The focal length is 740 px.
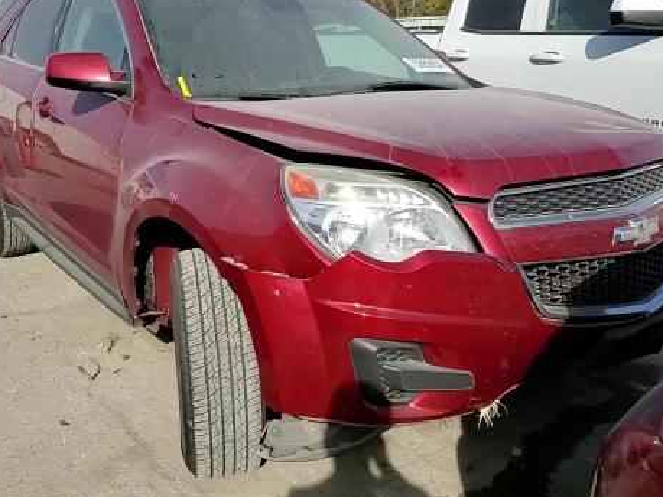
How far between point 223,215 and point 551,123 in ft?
3.76

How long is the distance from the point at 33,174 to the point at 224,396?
2.10 m

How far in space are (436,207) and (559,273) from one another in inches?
16.6

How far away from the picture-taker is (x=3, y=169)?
4.38 meters

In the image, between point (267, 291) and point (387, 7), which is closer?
point (267, 291)

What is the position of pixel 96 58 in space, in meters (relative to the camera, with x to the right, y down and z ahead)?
(-0.92, -0.75, 2.87)

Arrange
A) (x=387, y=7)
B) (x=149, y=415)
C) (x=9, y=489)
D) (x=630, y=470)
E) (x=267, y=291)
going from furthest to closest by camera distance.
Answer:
(x=387, y=7)
(x=149, y=415)
(x=9, y=489)
(x=267, y=291)
(x=630, y=470)

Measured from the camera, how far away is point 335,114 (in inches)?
96.3

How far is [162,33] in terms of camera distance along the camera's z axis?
3002 mm

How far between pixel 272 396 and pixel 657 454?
120 centimetres

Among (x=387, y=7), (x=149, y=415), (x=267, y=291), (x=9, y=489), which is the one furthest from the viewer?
(x=387, y=7)

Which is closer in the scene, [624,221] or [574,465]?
[624,221]

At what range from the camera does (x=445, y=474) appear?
2633 mm

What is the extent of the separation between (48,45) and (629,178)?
3047 mm

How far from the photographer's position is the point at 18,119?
394 cm

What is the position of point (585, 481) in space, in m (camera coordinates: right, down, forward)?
(0.89, 0.82, 2.61)

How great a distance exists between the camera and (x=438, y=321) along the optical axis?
6.45 ft

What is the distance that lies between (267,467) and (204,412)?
0.49 metres

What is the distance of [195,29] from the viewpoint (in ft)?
10.2

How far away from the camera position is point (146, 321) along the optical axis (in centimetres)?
301

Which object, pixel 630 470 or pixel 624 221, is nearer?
pixel 630 470

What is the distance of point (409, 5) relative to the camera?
23701mm

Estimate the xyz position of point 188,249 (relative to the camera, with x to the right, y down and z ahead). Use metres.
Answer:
(-0.49, 0.00, 2.52)
